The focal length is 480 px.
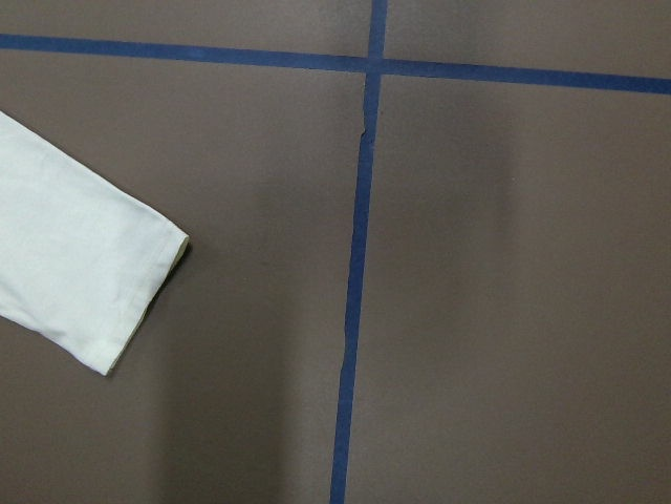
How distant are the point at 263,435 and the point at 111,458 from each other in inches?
4.28

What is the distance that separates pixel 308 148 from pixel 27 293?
0.717 feet

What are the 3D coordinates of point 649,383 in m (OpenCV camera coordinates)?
(0.209, 0.089, 0.323)

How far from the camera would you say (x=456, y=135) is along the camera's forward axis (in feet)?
1.059

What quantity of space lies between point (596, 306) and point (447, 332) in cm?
10.0

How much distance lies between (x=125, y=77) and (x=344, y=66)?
14.9 centimetres

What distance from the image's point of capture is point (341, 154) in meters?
0.326

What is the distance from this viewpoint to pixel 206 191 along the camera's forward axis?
331mm

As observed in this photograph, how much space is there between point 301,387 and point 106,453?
0.476ft

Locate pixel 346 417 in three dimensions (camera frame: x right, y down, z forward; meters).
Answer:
(0.007, 0.114, 0.331)

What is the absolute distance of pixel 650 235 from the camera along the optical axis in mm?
320

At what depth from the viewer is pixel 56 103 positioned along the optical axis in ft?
1.092

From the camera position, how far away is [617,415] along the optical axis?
1.064 feet

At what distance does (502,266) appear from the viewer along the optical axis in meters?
0.325

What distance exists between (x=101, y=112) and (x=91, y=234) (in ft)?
0.274

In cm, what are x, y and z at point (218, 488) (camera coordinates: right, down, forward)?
(-8.2, 16.5, 33.6)

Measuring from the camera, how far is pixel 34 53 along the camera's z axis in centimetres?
33.2

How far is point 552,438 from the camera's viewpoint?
1.071ft
